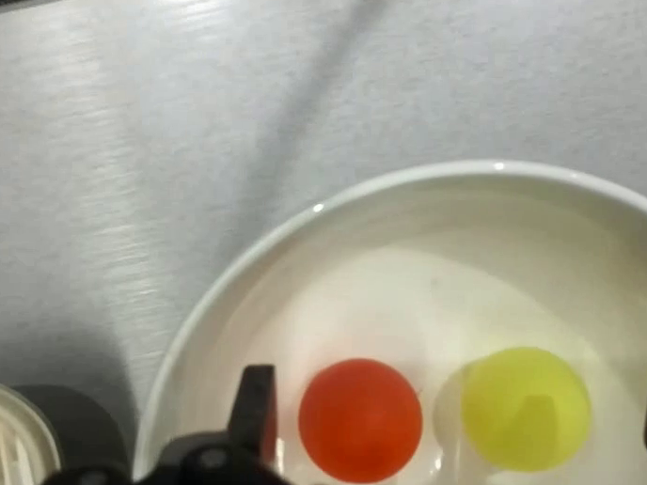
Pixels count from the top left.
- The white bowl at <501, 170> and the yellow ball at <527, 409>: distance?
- 83 millimetres
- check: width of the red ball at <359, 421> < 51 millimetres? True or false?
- True
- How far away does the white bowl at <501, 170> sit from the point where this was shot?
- 165 millimetres
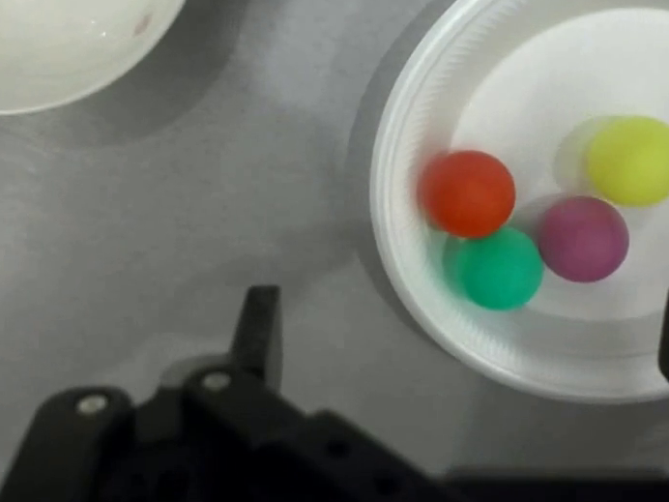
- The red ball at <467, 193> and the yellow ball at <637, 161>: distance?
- 74 millimetres
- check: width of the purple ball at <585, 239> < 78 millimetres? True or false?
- True
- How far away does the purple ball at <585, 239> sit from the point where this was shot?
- 308 millimetres
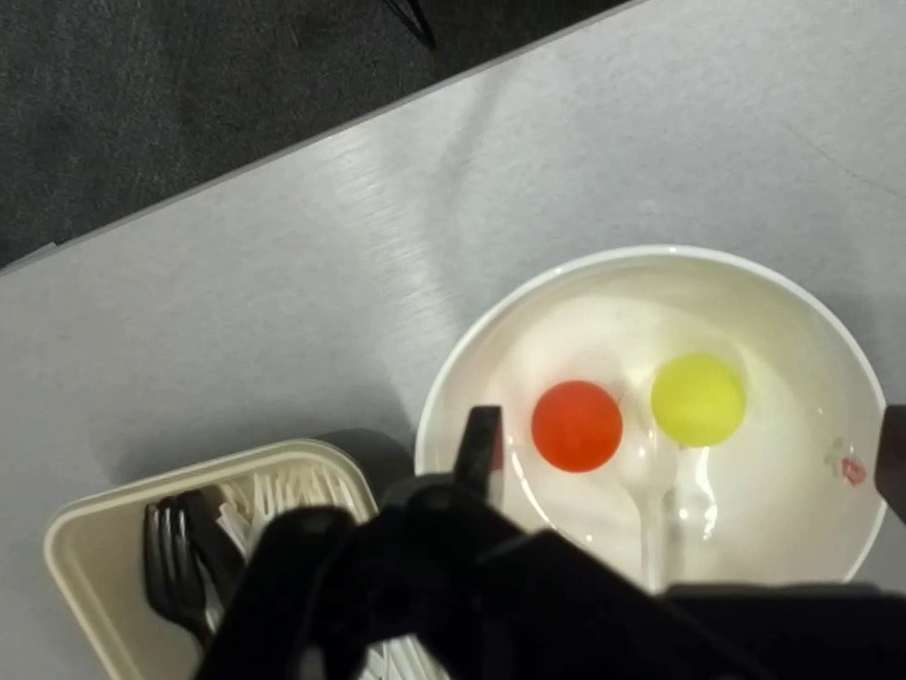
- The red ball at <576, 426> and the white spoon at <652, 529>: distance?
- 60 millimetres
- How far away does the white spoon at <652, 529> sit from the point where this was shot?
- 308 millimetres
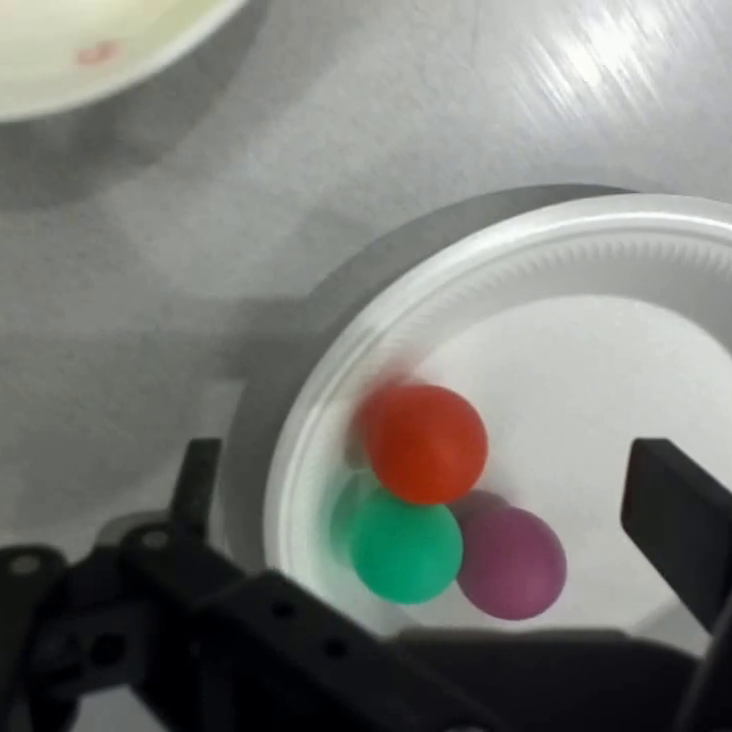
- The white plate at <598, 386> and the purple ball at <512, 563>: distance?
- 71 millimetres
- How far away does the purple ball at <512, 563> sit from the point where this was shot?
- 251 millimetres
